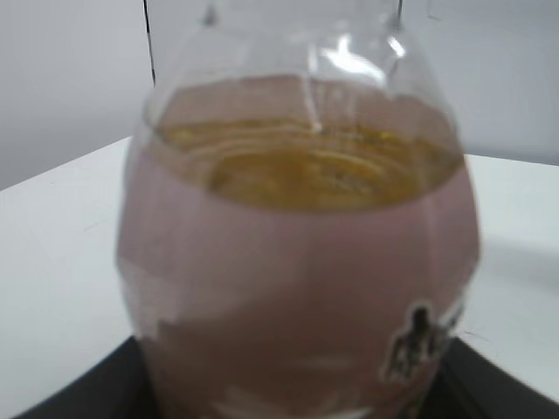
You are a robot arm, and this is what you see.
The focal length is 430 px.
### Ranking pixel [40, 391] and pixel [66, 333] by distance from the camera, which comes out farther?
Pixel [66, 333]

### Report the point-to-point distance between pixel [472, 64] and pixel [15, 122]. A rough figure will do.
19 inches

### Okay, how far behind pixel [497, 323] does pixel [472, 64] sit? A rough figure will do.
8 inches

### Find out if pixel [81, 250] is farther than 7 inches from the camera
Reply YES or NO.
YES

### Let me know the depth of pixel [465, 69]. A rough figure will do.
17 inches

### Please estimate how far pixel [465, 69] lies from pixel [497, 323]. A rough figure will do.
11 inches

